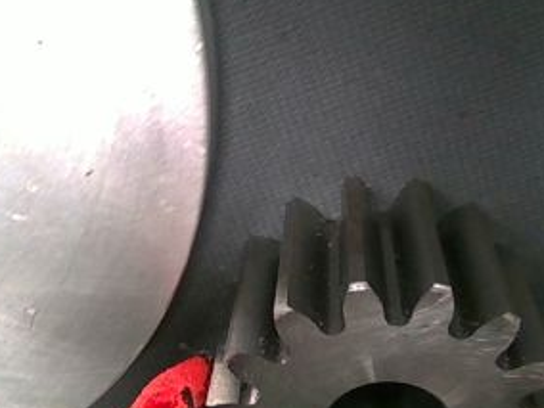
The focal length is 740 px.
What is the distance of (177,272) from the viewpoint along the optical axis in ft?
0.322

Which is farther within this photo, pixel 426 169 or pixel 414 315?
pixel 426 169

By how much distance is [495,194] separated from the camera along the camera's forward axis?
0.319 ft

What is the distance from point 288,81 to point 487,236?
32 mm

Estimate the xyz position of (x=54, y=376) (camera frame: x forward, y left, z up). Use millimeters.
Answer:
(107, 31, -25)

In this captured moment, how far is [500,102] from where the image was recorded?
91 mm

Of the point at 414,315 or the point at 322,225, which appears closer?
the point at 414,315

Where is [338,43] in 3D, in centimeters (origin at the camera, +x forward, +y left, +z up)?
(8.9, -0.8, 1.9)

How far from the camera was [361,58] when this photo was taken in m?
0.090

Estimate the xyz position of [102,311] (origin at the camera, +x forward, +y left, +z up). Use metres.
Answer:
(0.102, 0.023, -0.015)

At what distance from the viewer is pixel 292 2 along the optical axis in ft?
0.286

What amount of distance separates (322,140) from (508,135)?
0.078 ft

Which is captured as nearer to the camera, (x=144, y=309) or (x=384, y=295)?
(x=384, y=295)

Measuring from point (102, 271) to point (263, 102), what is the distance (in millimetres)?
31

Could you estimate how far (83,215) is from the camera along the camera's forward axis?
95 millimetres

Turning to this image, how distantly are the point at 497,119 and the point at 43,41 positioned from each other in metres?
0.055

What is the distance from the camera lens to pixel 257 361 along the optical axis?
8.0cm

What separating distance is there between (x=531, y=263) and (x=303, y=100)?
0.040 meters

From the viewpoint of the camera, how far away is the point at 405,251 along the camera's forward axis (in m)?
0.085

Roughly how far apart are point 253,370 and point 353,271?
0.62 inches

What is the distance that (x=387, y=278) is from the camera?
0.083m
